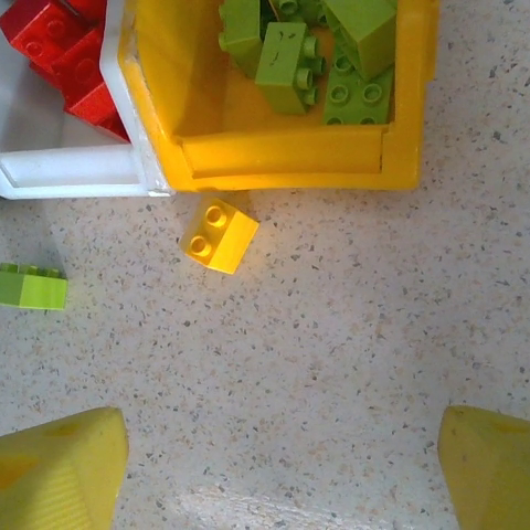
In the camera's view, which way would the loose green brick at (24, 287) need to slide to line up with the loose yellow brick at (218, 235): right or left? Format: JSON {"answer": "right"}
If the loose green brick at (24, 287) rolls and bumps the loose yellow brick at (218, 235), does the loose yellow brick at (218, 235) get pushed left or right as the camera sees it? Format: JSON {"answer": "right"}
